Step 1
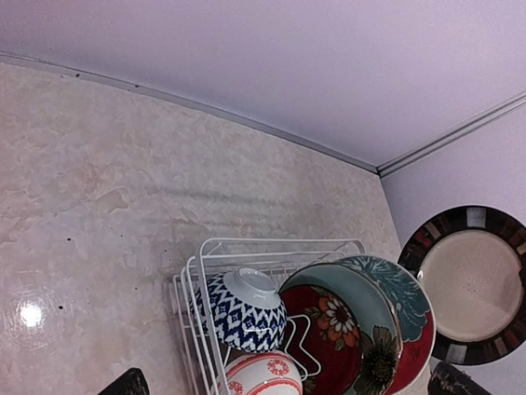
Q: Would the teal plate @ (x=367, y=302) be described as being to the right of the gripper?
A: Yep
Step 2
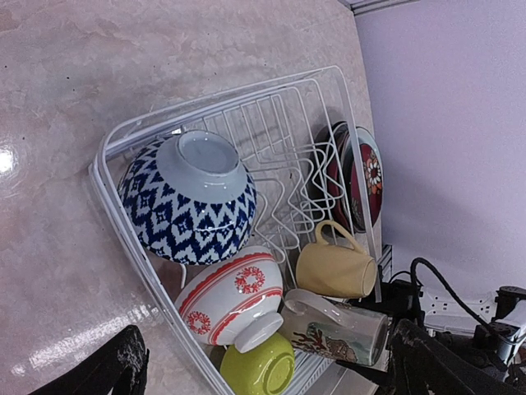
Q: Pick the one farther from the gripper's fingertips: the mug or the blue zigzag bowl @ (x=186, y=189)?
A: mug
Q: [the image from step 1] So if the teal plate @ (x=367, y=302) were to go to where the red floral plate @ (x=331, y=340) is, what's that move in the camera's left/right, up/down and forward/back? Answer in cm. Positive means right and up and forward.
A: -3.6, -5.5, 2.6
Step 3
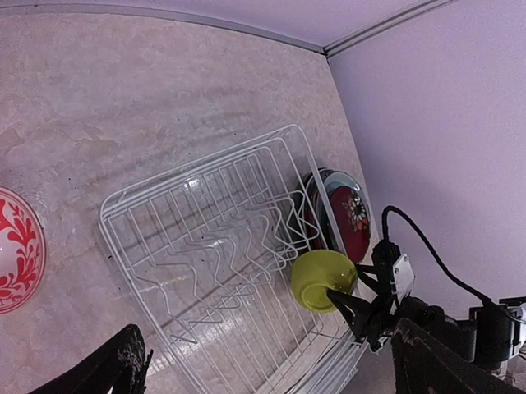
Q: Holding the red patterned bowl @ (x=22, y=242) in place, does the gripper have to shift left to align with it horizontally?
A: Yep
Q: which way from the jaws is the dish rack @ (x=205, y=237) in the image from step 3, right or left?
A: left
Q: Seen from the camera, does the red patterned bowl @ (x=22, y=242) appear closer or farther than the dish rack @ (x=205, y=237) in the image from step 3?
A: closer
